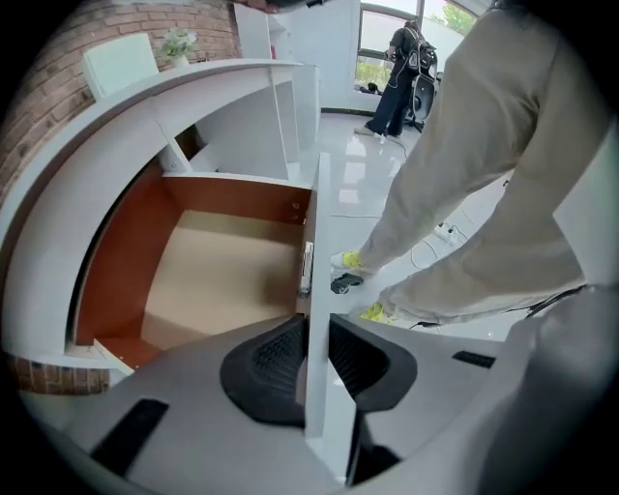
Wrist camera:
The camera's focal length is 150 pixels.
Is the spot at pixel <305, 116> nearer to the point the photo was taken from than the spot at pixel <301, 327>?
No
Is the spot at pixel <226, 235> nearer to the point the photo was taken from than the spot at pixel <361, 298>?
Yes
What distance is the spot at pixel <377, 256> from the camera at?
~58.5cm
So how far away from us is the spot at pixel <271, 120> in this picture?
~51.4cm
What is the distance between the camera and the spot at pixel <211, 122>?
~46.1cm
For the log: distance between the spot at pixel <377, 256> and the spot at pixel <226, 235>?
~55.4cm
